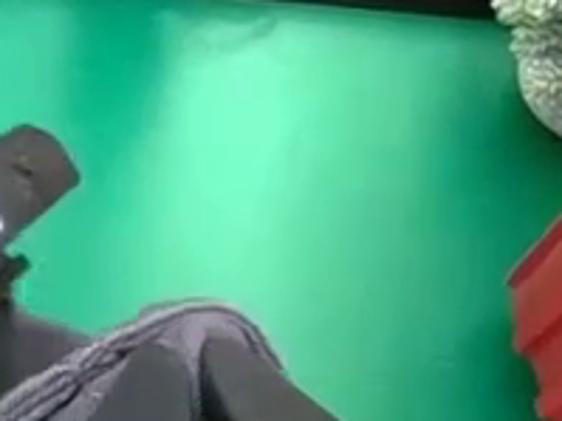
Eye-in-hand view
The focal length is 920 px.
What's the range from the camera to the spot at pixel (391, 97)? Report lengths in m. 0.569 m
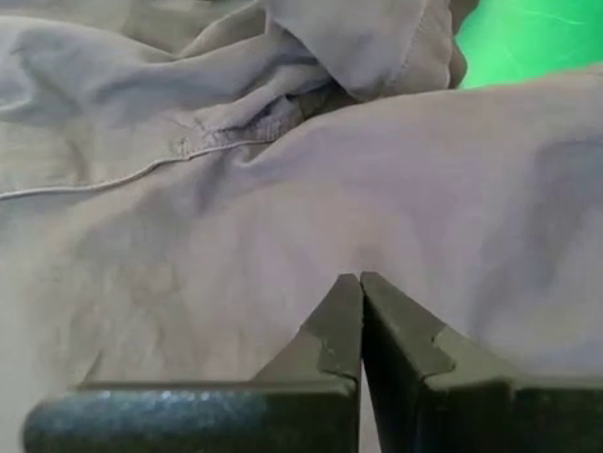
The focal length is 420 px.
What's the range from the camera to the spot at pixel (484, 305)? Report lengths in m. 0.176 m
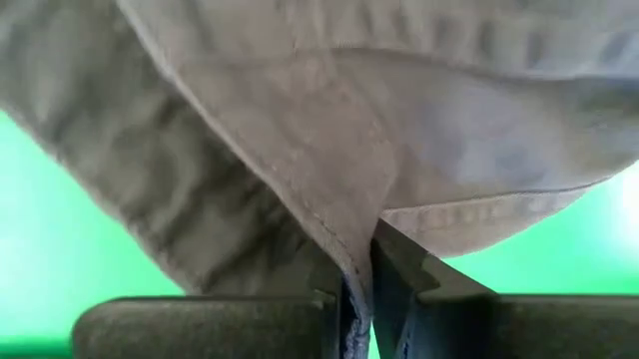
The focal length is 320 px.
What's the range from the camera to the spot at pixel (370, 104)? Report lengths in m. 0.137 m
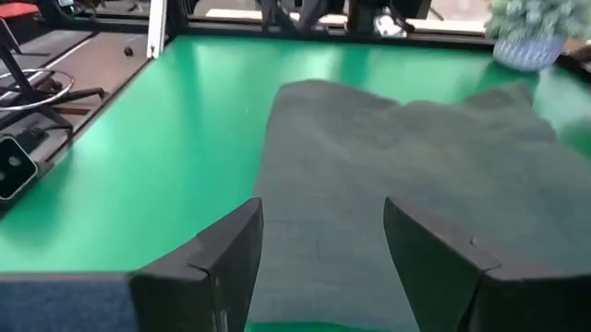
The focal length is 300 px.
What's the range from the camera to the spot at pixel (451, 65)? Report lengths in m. 0.527 m
